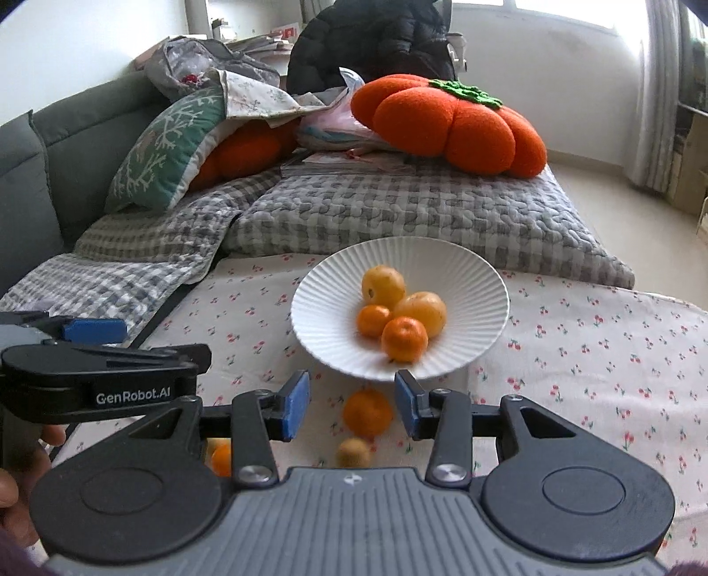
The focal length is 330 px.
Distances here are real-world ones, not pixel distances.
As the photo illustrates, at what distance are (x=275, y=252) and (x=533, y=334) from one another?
1.201ft

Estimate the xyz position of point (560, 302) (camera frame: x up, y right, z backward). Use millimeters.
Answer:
(-2, 245, -331)

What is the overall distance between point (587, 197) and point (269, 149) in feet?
5.547

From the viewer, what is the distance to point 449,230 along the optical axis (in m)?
0.400

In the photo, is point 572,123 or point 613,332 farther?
point 572,123

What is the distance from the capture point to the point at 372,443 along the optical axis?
0.802 feet

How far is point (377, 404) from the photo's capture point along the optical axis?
24.2 centimetres

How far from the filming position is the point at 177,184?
1.634 ft

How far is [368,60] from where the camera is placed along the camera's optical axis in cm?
94.6

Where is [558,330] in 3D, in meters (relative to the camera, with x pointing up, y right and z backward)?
(-0.032, 0.225, -0.307)

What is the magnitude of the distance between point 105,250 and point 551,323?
79.9 cm

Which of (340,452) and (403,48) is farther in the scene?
(403,48)

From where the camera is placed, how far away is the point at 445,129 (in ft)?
1.393

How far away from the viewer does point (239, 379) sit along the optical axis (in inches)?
12.29

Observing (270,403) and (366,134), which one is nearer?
(270,403)

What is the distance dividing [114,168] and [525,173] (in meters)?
0.959

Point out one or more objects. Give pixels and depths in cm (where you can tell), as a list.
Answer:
- white ribbed plate (470, 284): 33.1 cm
- grey checked quilt (398, 217): 42.2 cm
- orange pumpkin cushion (450, 125): 42.6 cm
- green cushion (164, 150): 48.3 cm
- small yellowish fruit (354, 452): 22.0 cm
- grey sofa (27, 176)

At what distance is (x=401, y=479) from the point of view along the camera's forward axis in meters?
0.056
